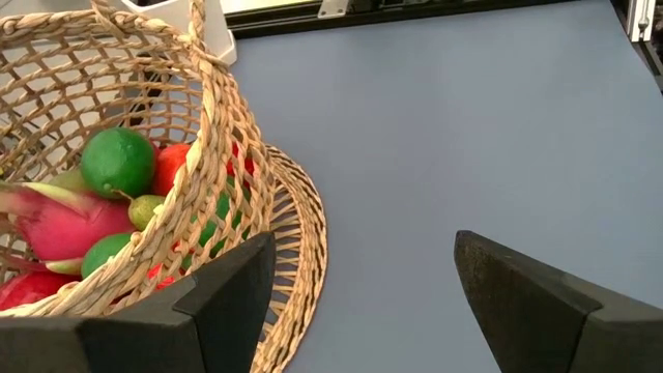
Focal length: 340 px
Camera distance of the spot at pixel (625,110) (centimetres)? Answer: 37.0 cm.
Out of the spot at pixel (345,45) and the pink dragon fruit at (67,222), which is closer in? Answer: The pink dragon fruit at (67,222).
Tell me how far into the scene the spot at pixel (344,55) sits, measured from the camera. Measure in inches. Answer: 21.4 in.
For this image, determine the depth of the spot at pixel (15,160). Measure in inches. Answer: 14.1 in.
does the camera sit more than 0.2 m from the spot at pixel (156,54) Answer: Yep.
